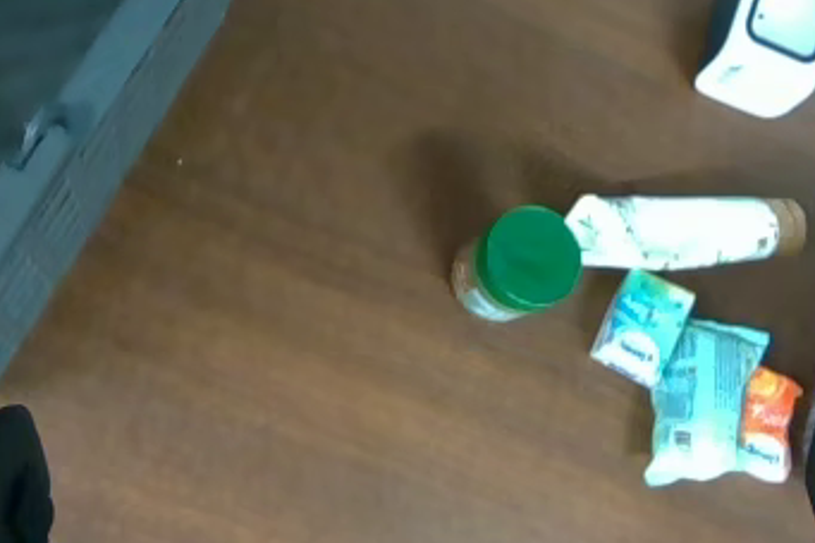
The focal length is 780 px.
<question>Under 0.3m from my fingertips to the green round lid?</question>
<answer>Nope.</answer>
